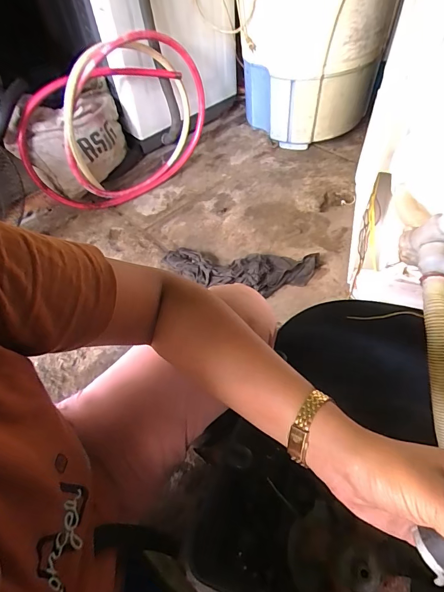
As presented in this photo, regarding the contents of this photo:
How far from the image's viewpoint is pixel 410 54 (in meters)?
0.91

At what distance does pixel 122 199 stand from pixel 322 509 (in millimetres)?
1128

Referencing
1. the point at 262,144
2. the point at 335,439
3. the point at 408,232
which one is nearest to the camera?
the point at 335,439

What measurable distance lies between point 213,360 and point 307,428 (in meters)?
0.10

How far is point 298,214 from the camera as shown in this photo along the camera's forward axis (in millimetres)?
1213

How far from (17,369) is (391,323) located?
50.2 centimetres

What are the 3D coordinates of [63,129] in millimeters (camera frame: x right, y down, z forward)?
(-482, -505, 1065)

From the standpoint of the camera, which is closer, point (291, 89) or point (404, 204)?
point (404, 204)

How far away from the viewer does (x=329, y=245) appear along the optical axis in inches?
44.85

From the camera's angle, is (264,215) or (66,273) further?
(264,215)

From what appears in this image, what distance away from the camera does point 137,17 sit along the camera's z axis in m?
1.08

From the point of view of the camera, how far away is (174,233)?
3.891 ft

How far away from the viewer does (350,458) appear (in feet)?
0.80

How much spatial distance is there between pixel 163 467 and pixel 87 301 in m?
0.28

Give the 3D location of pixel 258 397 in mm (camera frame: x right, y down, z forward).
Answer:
(30, 84, 289)

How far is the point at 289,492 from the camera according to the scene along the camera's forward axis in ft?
2.18

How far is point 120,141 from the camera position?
4.150ft

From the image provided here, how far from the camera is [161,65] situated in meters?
1.10

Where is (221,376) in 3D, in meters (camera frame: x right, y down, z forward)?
(0.000, 0.072, 0.313)

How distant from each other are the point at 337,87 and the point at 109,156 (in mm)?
820

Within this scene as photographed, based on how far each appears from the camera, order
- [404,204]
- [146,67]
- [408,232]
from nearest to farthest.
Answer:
1. [408,232]
2. [404,204]
3. [146,67]

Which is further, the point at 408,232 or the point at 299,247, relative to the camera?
the point at 299,247
